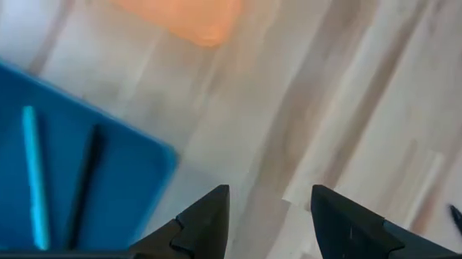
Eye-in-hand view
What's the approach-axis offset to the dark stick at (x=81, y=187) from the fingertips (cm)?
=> approximately 13.7 cm
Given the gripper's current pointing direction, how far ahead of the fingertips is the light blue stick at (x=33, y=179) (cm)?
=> approximately 13.6 cm
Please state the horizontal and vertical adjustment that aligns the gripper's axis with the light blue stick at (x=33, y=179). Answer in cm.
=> left by 22.1 cm / down by 5.8 cm
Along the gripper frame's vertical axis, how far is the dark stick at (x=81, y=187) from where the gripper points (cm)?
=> down by 6.6 cm
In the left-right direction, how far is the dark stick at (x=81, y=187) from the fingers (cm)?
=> left by 17.5 cm
